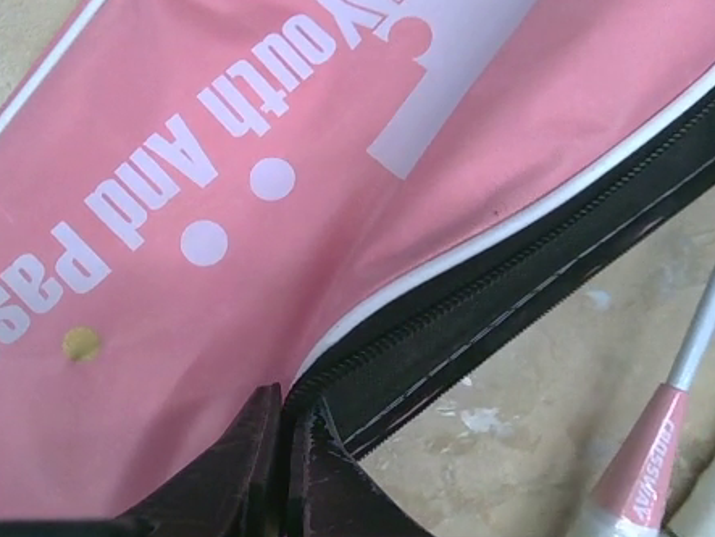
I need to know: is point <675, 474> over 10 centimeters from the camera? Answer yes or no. Yes
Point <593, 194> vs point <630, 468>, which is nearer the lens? Point <593, 194>
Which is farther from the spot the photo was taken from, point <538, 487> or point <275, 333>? Point <538, 487>
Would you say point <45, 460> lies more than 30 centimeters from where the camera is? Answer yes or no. No
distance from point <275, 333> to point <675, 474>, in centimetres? 17.0 centimeters
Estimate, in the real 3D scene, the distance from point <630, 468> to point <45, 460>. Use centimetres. 17.6 centimeters
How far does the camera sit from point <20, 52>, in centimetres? 17.3 centimeters
